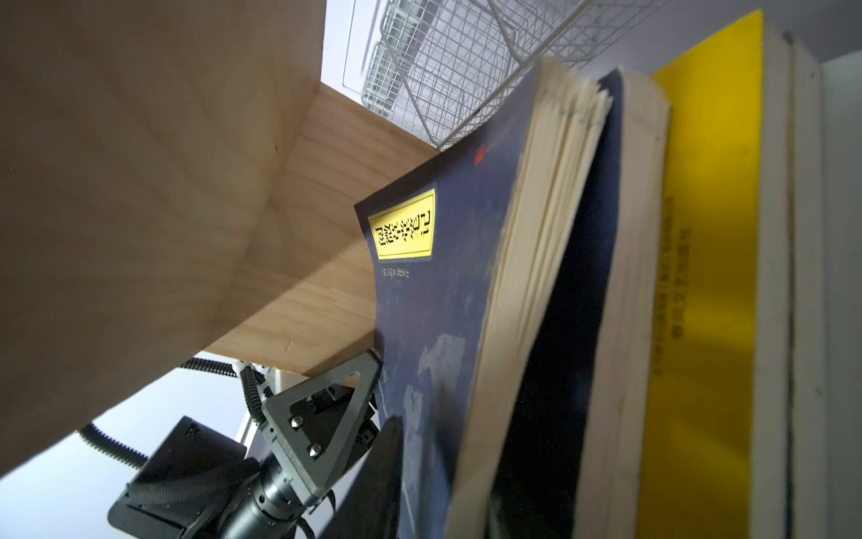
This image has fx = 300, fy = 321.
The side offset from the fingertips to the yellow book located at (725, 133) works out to 6 cm right.
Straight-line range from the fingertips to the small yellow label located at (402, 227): 9 cm.
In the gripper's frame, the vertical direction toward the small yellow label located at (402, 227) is up.
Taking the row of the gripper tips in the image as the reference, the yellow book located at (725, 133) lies above it.
